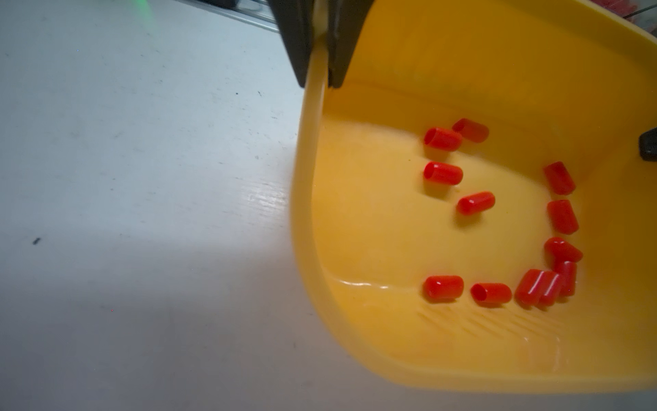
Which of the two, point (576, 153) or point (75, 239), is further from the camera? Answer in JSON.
{"answer": "point (576, 153)"}
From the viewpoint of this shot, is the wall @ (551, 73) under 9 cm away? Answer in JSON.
{"answer": false}
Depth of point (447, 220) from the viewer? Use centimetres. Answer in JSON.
{"answer_cm": 15}
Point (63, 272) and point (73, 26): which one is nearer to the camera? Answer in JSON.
{"answer": "point (63, 272)"}
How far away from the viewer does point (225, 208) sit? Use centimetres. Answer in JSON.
{"answer_cm": 15}
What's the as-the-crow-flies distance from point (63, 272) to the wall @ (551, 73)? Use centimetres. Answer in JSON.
{"answer_cm": 30}
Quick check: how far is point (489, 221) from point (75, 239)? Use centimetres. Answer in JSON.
{"answer_cm": 25}
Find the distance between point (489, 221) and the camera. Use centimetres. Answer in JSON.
{"answer_cm": 16}
